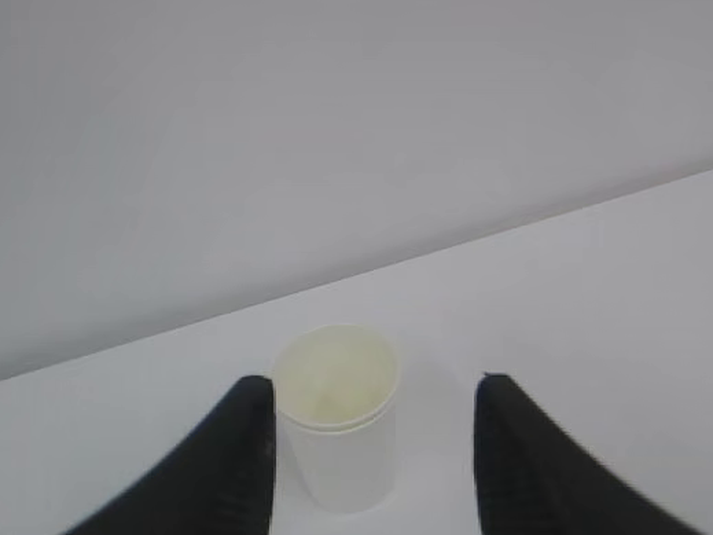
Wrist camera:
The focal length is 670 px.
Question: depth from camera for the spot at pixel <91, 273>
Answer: 19.5 in.

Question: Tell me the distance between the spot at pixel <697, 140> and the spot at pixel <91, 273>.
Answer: 21.2 in.

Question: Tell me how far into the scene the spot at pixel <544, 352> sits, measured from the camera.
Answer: 18.5 in.

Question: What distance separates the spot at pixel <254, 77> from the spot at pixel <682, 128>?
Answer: 15.7 in.

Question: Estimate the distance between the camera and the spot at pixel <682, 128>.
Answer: 24.0 in.

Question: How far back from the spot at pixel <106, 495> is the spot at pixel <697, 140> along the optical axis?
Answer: 8.5 in.

